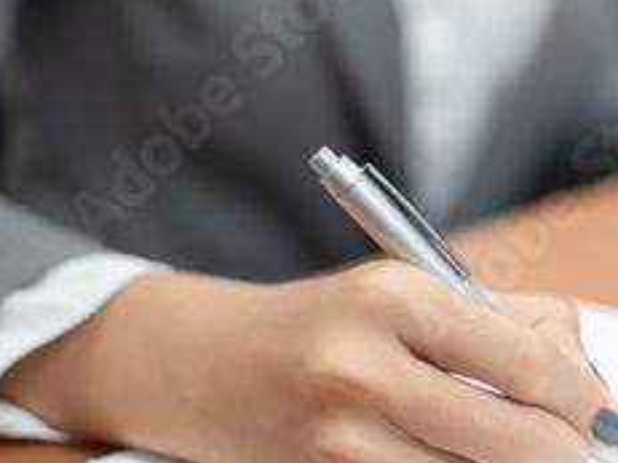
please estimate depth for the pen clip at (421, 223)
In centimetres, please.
Maybe 56.3 cm.
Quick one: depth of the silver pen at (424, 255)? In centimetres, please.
I'd say 56.0 cm.
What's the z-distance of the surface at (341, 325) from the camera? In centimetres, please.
Estimated at 54.9 cm.
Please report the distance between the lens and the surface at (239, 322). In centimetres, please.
Approximately 57.6 cm.
